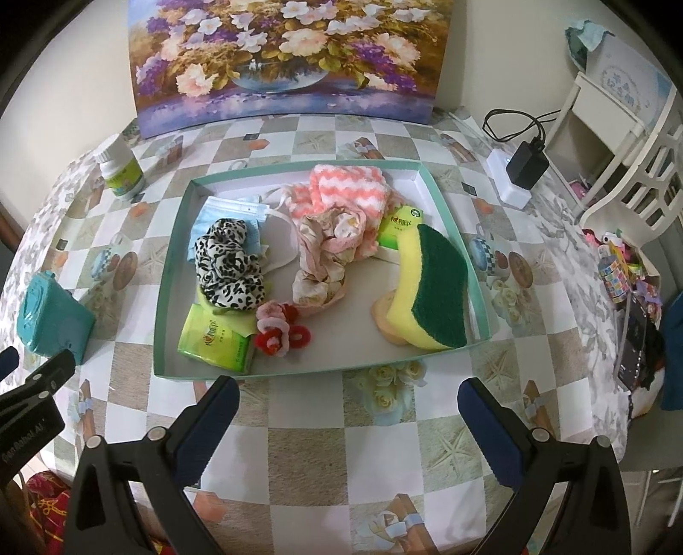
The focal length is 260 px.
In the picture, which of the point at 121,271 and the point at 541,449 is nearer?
the point at 541,449

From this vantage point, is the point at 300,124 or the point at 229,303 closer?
the point at 229,303

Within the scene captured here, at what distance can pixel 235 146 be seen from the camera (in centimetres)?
32.8

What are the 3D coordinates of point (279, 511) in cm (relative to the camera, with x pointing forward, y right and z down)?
(15.3, -5.2, 16.6)

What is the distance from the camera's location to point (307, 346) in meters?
0.219

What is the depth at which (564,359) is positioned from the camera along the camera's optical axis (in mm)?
235

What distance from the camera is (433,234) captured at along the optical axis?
21.2 cm

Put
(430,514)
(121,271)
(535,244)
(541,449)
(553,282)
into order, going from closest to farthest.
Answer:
(541,449) → (430,514) → (121,271) → (553,282) → (535,244)

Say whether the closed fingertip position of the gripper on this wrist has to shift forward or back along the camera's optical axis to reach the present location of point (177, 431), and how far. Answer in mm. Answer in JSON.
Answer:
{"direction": "back", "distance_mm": 65}

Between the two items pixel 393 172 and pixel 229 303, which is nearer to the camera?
pixel 229 303

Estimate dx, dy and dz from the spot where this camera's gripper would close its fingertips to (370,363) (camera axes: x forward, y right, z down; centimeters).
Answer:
(6.9, 1.8, 1.2)

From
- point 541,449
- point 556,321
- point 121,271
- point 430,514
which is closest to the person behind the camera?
point 541,449

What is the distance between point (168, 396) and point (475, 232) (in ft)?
1.253

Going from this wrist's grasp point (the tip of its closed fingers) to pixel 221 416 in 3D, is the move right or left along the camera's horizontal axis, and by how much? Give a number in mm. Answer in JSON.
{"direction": "left", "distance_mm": 49}

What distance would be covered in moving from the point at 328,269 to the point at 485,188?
297 mm

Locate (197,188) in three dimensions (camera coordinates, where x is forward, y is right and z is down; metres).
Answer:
(0.267, -0.184, -0.140)

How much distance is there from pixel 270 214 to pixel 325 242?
0.066 m

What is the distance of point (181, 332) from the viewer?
21.1 cm

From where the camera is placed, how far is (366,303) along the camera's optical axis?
23.9 centimetres

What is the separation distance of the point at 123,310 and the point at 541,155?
571mm

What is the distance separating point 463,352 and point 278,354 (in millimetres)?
169

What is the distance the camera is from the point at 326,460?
17.9cm

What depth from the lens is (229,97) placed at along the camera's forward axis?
33.4 centimetres

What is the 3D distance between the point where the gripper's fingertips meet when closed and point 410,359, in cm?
8.1

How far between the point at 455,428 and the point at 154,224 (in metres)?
0.410

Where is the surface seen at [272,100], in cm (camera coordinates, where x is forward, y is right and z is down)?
(35.3, -13.0, -35.6)

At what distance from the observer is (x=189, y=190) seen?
25.3cm
